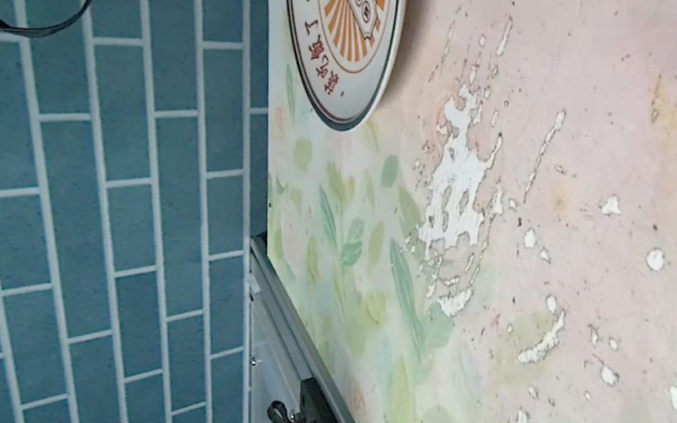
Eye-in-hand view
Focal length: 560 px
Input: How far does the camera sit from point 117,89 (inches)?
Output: 23 in.
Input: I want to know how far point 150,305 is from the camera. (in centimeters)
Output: 68 cm.
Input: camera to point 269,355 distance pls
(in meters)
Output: 0.65 m.
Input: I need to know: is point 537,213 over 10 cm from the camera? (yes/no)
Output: Yes.
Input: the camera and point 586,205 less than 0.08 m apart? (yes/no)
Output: No.
